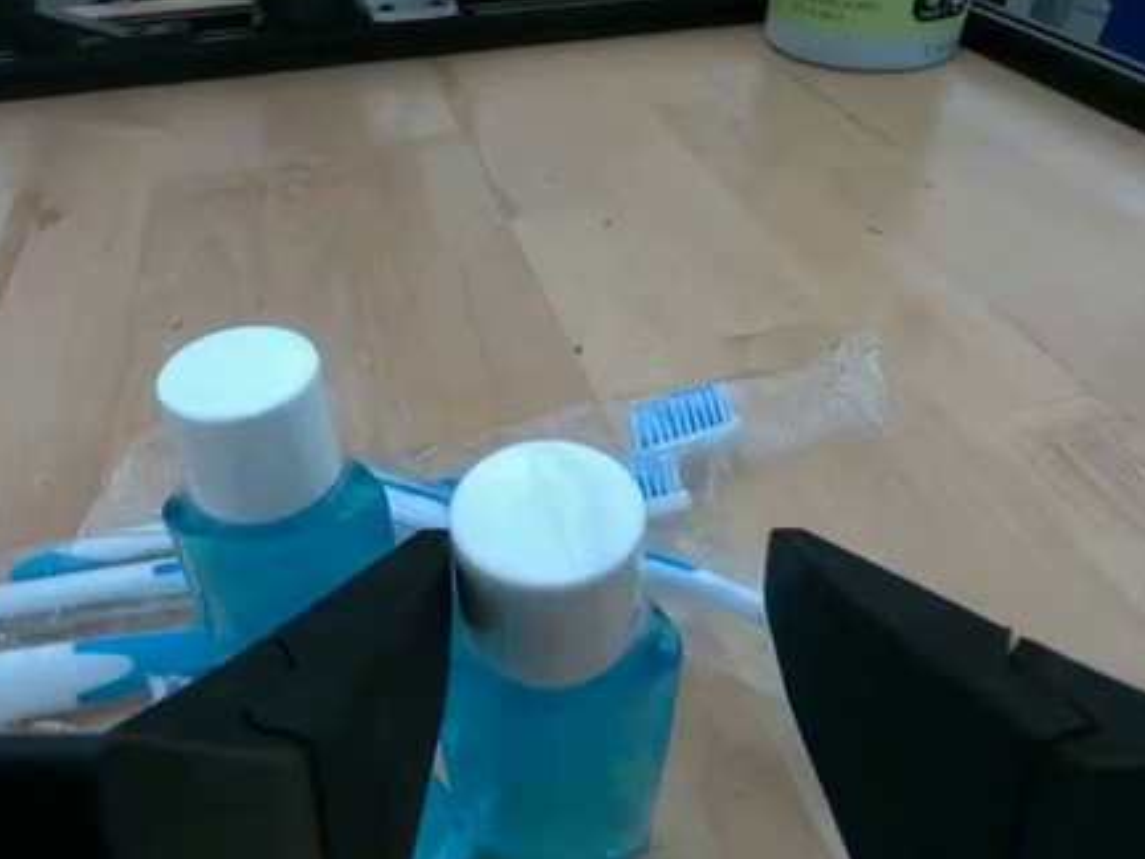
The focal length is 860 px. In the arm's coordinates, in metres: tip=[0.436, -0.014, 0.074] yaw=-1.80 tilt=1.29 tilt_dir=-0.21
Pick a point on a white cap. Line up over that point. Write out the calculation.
White cap: at (549, 507)
Spot straight below the gripper: (608, 560)
Gap right in the image ≈ -0.006 m
Gap up in the image ≈ -0.004 m
Image right, in the arm's axes = (cos(yaw), sin(yaw)) = (cos(-1.80), sin(-1.80)) = (-0.227, -0.974)
Image up, in the arm's axes = (-sin(yaw), cos(yaw)) = (0.974, -0.227)
Move = gap right * image right + gap up * image up = -0.006 * (-0.227, -0.974) + (-0.004) * (0.974, -0.227) = (-0.003, 0.007) m
New position = tip + move = (0.436, -0.014) + (-0.003, 0.007) = (0.433, -0.007) m
Distance to move = sqrt((-0.003)^2 + 0.007^2) = 0.008 m
Lined up already (within 0.02 m)? 0.008 < 0.02, so yes
